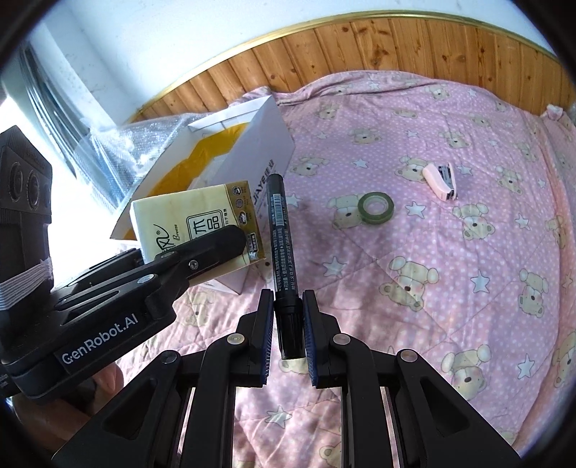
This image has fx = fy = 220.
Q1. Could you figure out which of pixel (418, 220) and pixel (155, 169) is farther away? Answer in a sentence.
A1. For pixel (418, 220) versus pixel (155, 169), the deeper object is pixel (155, 169).

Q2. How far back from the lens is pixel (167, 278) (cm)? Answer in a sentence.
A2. Seen from the camera, pixel (167, 278) lies at a depth of 7.8 centimetres.

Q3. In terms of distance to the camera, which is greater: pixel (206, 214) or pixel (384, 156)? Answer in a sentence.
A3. Comparing how far pixel (206, 214) and pixel (384, 156) are from the camera, the farther is pixel (384, 156).

